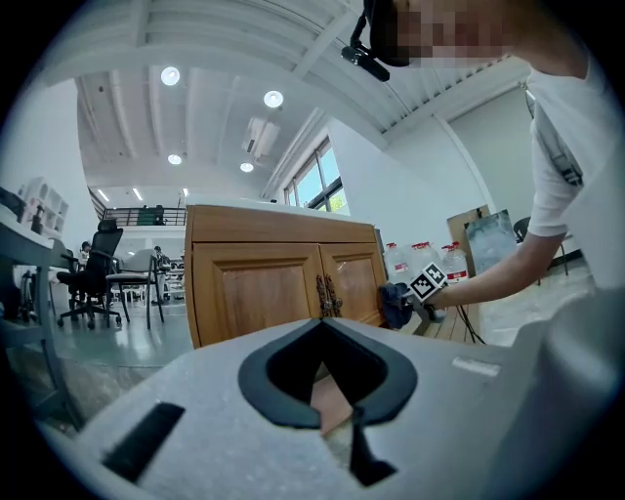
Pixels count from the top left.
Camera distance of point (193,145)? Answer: ~434.0 cm
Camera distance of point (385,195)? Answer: ~254.5 cm
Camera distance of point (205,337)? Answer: ~18.8 cm
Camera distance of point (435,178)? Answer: ~179.3 cm
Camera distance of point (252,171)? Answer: ~622.0 cm
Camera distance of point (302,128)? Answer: ~396.7 cm
